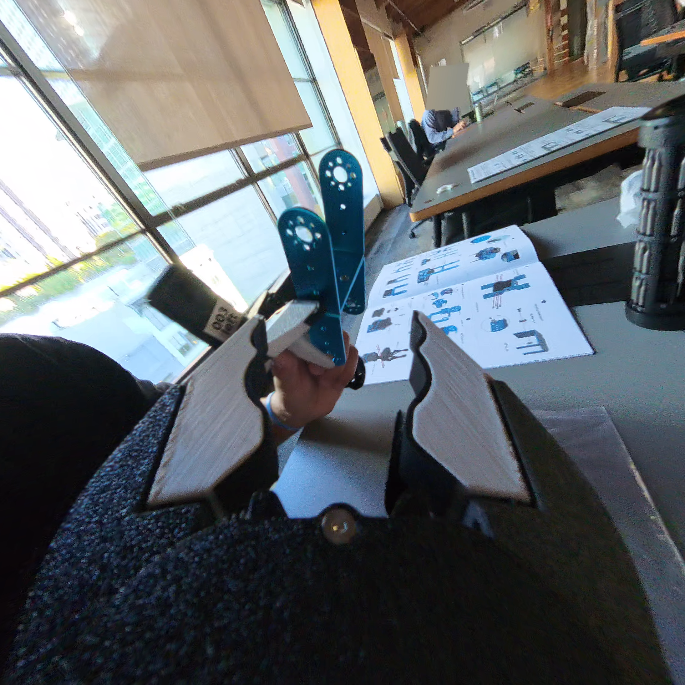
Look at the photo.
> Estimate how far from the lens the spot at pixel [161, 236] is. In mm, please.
1808 mm
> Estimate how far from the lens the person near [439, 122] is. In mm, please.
3391 mm
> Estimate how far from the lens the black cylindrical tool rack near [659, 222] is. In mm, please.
228 mm
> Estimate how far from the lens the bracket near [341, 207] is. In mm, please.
170 mm
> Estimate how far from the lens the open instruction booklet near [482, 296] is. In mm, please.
424 mm
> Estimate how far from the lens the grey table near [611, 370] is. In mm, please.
261 mm
